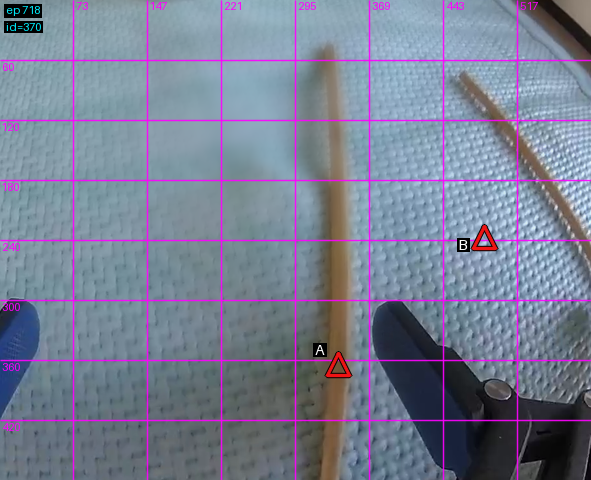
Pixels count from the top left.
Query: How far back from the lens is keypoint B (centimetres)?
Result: 17.4
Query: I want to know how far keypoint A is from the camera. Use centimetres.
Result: 13.1
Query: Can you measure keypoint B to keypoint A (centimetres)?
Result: 9.4
